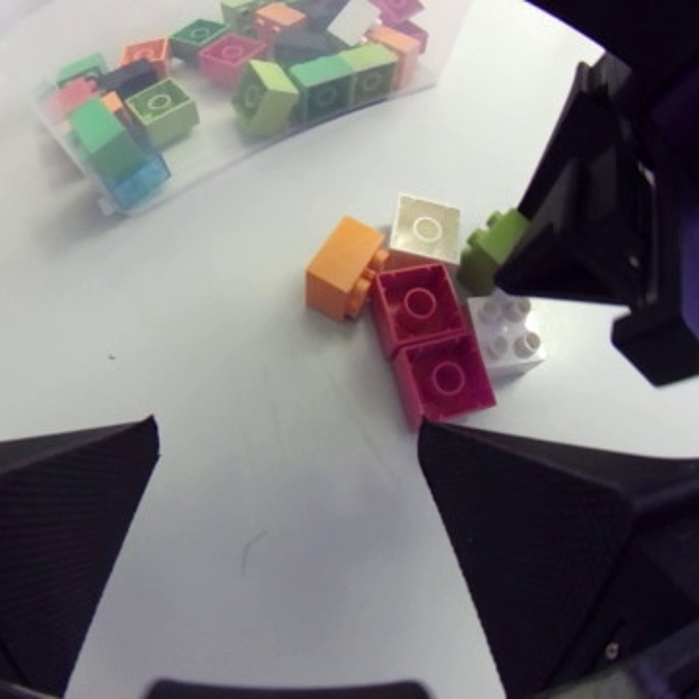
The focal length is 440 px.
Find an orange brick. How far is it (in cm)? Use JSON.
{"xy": [350, 259], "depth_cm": 16.9}
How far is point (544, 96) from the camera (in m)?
0.254
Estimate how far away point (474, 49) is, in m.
0.276
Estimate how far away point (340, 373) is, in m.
0.183
